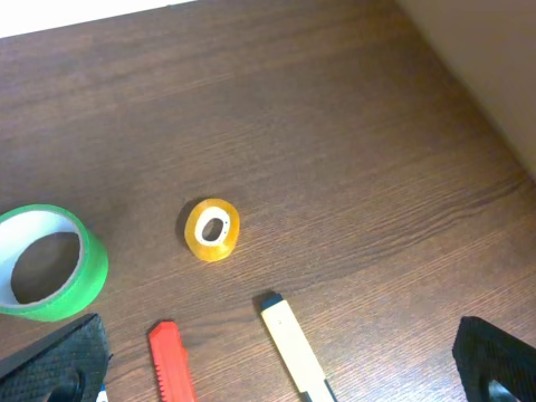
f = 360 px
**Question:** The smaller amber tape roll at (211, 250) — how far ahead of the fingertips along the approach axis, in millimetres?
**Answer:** 217mm along the approach axis.

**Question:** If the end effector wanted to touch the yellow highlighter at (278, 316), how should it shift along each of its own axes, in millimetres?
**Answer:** The gripper should go 6mm left, 158mm down and 180mm forward.

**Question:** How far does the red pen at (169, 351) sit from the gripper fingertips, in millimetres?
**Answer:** Roughly 249mm.

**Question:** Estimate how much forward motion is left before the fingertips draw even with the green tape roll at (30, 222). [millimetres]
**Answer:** 201mm.

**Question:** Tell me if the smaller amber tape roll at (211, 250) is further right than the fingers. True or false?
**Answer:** false

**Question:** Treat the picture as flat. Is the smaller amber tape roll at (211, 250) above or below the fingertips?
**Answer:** In the picture, the smaller amber tape roll at (211, 250) is above the fingertips.

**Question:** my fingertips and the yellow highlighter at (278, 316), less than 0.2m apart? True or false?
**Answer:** false

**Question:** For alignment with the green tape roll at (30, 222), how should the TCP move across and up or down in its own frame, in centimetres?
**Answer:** The alignment correction needed for the green tape roll at (30, 222) in the gripper's frame is 22.0cm left and 7.6cm down.

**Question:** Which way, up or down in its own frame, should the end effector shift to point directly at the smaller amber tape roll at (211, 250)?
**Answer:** It's down in the gripper's frame.

